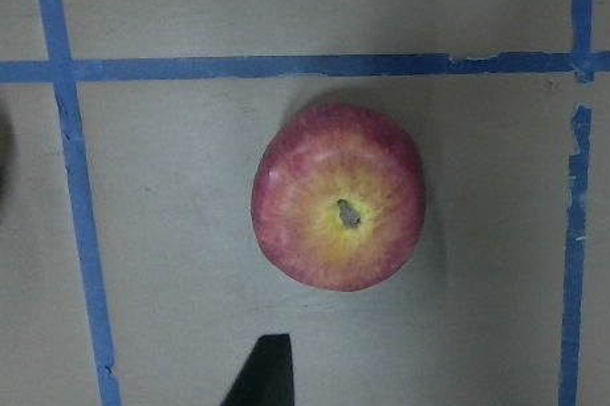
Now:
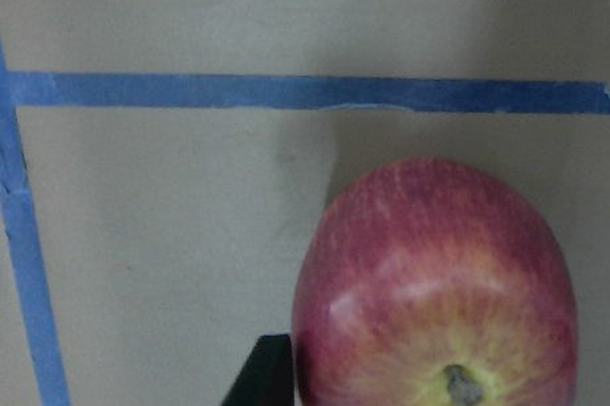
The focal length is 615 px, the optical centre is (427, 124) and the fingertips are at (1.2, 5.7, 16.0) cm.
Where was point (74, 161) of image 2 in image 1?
[112, 117]
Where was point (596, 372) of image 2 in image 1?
[460, 251]
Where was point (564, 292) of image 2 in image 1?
[407, 162]
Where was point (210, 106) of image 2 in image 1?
[200, 77]
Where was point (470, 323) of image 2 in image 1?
[347, 170]
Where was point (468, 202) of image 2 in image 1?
[353, 116]
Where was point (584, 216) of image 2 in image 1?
[442, 141]
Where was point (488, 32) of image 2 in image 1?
[373, 24]
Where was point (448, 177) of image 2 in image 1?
[345, 107]
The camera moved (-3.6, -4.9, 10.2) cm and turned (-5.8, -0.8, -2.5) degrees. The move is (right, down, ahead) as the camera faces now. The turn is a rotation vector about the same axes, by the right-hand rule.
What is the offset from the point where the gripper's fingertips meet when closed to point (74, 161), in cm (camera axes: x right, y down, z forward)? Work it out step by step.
Match in image 1: (112, 117)
Lens distortion: small
Corrected for the turn = (112, 117) rotated by (5.8, 0.8, 2.5) degrees = (122, 41)
Disparity in y = 41 - 161 = -120 px
Pixels from centre = 41 - 124 = -83 px
Depth = (focal length * move down - pixels from centre * move ahead) / disparity = (615 * (-4.9) - (-83) * 10.2) / (-120) = (-3013.5 - (-846.6)) / (-120) = -2166.9 / (-120) = 18.1 cm
Right of the camera = (x - centre x) * depth / focal length = (74 - 427) * 18.1 / 615 = -10.4 cm
Down from the camera = (y - centre y) * depth / focal length = (161 - 124) * 18.1 / 615 = 1.1 cm
From the fingertips = (right, down, depth) - fingertips = (-10.4, 1.1, 18.1) - (1.2, 5.7, 16.0) = (-11.6, -4.6, 2.1) cm
Between the fingers? no
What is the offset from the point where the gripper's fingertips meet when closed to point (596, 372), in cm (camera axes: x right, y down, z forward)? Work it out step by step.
Match in image 1: (460, 251)
Lens distortion: small
Corrected for the turn = (460, 251) rotated by (5.8, 0.8, 2.5) degrees = (464, 189)
Disparity in y = 189 - 372 = -183 px
Pixels from centre = 189 - 124 = 65 px
Depth = (focal length * move down - pixels from centre * move ahead) / disparity = (615 * (-4.9) - 65 * 10.2) / (-183) = (-3013.5 - 663) / (-183) = -3676.5 / (-183) = 20.1 cm
Right of the camera = (x - centre x) * depth / focal length = (596 - 427) * 20.1 / 615 = 5.5 cm
Down from the camera = (y - centre y) * depth / focal length = (372 - 124) * 20.1 / 615 = 8.1 cm
From the fingertips = (right, down, depth) - fingertips = (5.5, 8.1, 20.1) - (1.2, 5.7, 16.0) = (4.3, 2.4, 4.1) cm
Between the fingers? no
